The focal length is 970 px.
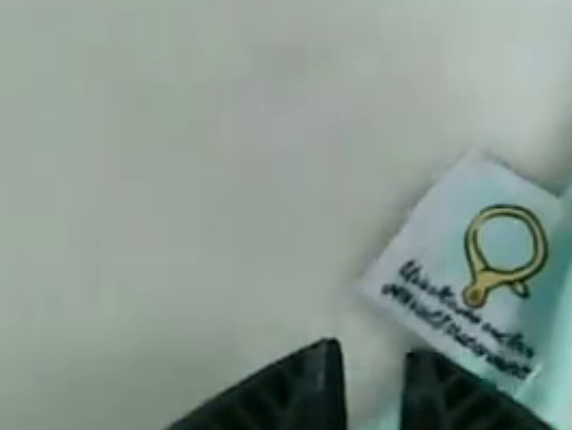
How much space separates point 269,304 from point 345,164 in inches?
1.15

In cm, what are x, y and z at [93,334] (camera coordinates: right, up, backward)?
(-3.6, -2.2, -18.7)

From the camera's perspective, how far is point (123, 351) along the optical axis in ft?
0.611

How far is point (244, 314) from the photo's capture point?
0.180m

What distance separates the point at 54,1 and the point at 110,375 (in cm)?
7.0

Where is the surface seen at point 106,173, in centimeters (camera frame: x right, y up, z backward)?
(-3.3, 0.8, -18.4)

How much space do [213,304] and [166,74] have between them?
4.3 centimetres

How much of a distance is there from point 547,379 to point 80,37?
103mm

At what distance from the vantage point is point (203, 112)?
0.585ft

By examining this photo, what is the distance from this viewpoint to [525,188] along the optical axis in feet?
0.534

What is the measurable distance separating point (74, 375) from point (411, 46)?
8.8cm

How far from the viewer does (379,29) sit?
0.170 metres

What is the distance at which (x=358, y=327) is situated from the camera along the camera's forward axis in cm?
17.5

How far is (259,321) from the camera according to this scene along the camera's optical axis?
0.588 feet

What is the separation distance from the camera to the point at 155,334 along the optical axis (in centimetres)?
18.4

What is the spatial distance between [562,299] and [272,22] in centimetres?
7.0

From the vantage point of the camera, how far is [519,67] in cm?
16.5

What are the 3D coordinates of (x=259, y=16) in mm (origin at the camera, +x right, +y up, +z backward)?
(-5, 36, -175)
